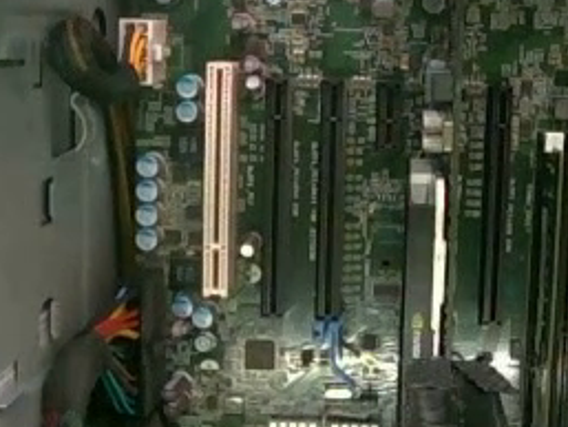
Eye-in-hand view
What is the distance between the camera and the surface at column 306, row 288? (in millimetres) 338
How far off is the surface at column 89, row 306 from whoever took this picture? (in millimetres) 323
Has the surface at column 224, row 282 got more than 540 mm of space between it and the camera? No.
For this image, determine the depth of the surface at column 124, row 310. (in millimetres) 319
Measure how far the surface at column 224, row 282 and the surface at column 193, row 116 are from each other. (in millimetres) 61
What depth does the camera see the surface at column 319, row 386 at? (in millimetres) 344
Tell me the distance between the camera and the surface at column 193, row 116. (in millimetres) 325
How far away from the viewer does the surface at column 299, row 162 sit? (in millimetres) 330
